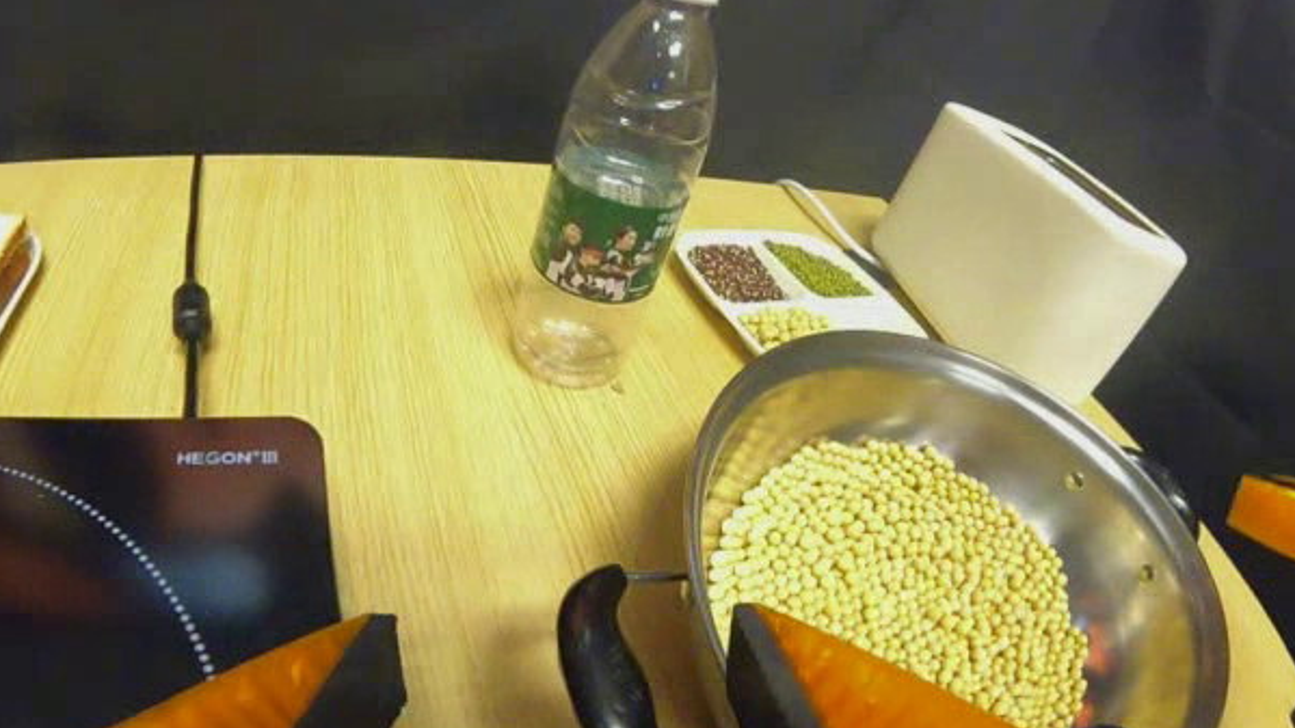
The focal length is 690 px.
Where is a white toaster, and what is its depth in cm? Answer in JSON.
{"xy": [1028, 245], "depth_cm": 36.8}
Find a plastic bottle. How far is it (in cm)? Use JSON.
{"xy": [621, 191], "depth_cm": 28.5}
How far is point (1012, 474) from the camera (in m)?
0.31
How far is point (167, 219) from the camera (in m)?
0.39
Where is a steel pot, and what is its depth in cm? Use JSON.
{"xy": [1125, 526], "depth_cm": 25.4}
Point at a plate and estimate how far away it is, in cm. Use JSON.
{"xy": [14, 299], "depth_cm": 28.6}
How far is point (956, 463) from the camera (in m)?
0.33
